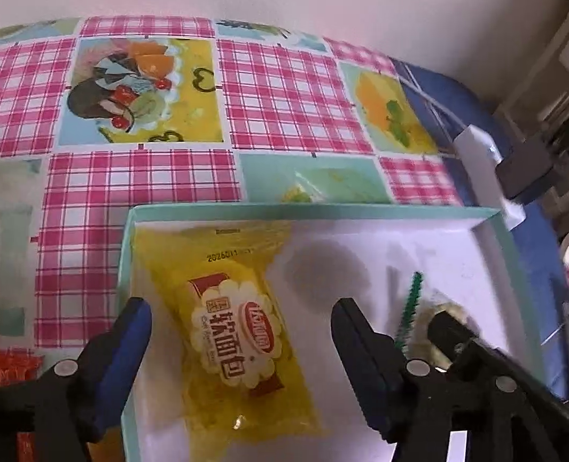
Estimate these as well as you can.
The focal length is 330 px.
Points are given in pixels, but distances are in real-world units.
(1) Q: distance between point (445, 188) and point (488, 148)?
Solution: 8.9 centimetres
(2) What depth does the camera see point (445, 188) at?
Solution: 28.6 centimetres
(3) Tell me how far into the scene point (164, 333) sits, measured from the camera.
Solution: 14.9 centimetres
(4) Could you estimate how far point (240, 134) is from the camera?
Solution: 22.7 centimetres
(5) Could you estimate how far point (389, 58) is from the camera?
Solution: 37.9 centimetres
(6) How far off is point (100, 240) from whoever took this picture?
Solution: 16.1 centimetres
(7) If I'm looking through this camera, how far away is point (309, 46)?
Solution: 29.9 centimetres
